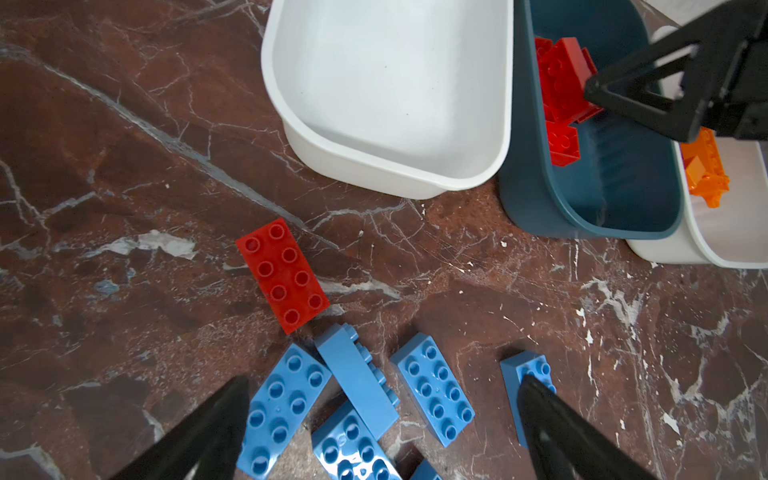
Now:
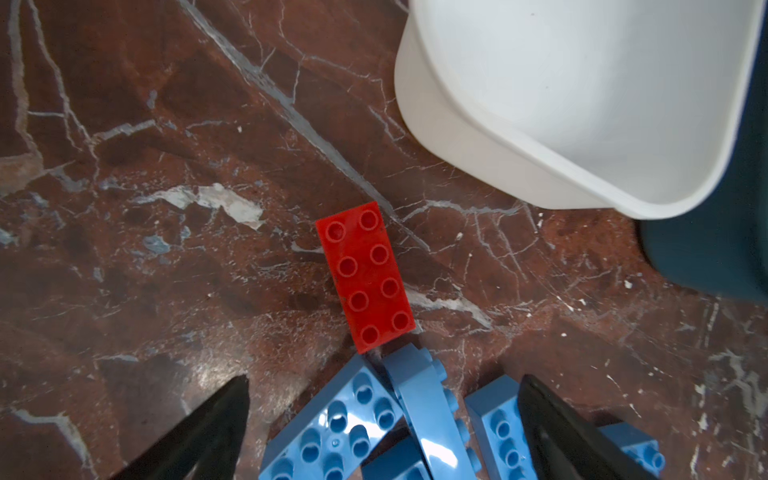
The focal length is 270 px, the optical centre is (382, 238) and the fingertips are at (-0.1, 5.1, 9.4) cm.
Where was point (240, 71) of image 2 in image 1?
[162, 144]
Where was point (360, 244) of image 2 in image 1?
[273, 250]
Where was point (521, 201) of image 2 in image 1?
[404, 198]
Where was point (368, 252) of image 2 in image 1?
[280, 255]
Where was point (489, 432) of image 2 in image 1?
[405, 374]
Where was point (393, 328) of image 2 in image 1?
[310, 308]
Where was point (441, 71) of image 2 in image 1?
[290, 121]
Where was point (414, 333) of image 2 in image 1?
[337, 314]
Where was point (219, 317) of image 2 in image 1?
[168, 334]
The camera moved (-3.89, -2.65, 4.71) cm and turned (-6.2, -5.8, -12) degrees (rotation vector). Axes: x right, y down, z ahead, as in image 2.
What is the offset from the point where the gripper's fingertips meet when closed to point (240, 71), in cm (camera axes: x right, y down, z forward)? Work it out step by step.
Same point in image 1: (162, 144)
Lens distortion: small
With the camera's turn undone = (162, 144) rotated by (6.2, 5.8, 12) degrees = (220, 77)
Disparity in x = 220 - 240 = -20 px
Pixels from centre = 220 - 382 = -162 px
Depth = (focal length × move right - pixels from centre × move ahead) / disparity = (270 × (-3.89) - (-162) × 4.71) / (-20) = (-1050.3 - (-763.02)) / (-20) = -287.28 / (-20) = 14.4 cm
Right of the camera ≈ -7.7 cm
Down from the camera ≈ -8.4 cm
From the fingertips = (right, down, depth) - fingertips = (-7.7, -8.4, 14.4) - (-0.1, 5.1, 9.4) = (-7.6, -13.5, 5.0) cm
Between the fingers? no
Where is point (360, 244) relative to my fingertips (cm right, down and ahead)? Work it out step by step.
Same point in image 1: (273, 250)
Lens distortion: small
With the camera's turn undone = (273, 250) rotated by (6.2, 5.8, 12) degrees = (306, 202)
Disparity in x = 306 - 360 = -54 px
Pixels from centre = 306 - 382 = -76 px
Depth = (focal length × move right - pixels from centre × move ahead) / disparity = (270 × (-3.89) - (-76) × 4.71) / (-54) = (-1050.3 - (-357.96)) / (-54) = -692.34 / (-54) = 12.8 cm
Right of the camera = (x - centre x) × depth / focal length = (360 - 382) × 12.8 / 270 = -1.0 cm
Down from the camera = (y - centre y) × depth / focal length = (244 - 238) × 12.8 / 270 = 0.3 cm
From the fingertips = (right, down, depth) - fingertips = (-1.0, 0.3, 12.8) - (-0.1, 5.1, 9.4) = (-0.9, -4.8, 3.4) cm
Between the fingers? no
